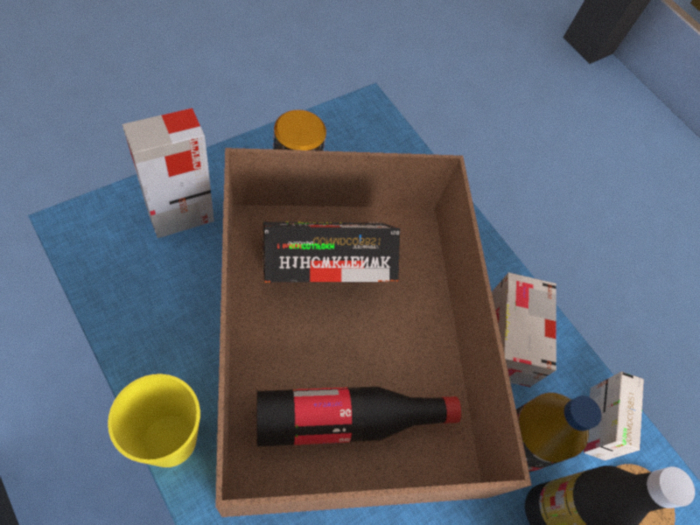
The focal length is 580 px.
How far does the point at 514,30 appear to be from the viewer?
7.394ft

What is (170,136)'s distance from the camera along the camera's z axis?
61.8 cm

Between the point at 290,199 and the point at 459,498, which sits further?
the point at 290,199

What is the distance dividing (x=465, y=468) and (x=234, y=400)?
0.282m

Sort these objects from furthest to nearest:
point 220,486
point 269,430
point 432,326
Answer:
point 432,326, point 269,430, point 220,486

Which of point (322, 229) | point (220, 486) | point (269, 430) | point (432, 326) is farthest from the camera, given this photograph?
point (432, 326)

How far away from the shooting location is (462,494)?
1.968 feet

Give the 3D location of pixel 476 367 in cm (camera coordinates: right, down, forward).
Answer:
(15.0, 12.4, 68.7)

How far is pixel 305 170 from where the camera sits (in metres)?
0.738

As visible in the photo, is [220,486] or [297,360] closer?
[220,486]

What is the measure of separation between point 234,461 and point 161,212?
1.017ft

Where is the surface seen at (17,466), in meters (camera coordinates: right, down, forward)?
(-0.749, 0.460, 1.299)

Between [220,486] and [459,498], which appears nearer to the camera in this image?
[220,486]

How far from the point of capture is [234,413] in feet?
2.185

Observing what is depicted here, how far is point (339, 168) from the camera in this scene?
2.427 ft

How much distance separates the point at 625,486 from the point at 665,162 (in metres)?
1.846

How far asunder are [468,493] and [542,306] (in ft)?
0.807

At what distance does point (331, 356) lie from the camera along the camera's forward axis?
71.5 cm

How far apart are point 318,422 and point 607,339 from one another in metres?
1.316

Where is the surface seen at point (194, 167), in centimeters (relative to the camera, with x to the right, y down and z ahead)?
(-17.9, -10.9, 66.5)

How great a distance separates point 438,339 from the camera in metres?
0.747

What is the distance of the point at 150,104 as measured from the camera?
1.825 metres

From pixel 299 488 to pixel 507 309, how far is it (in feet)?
1.052
